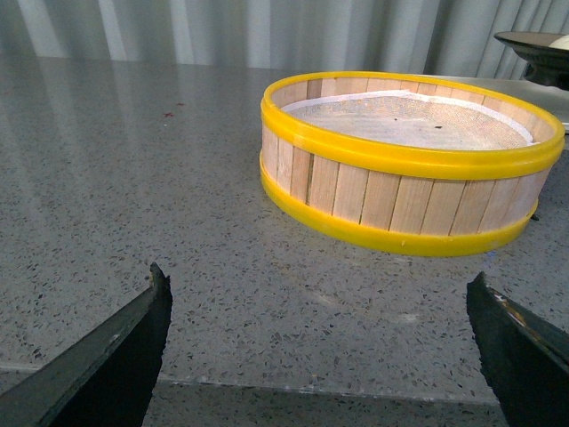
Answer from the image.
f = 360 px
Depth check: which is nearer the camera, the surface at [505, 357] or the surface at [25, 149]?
the surface at [505, 357]
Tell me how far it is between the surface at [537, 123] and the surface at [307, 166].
Somewhere around 19.1 cm.
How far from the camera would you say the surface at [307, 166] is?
About 22.1 cm from the camera.
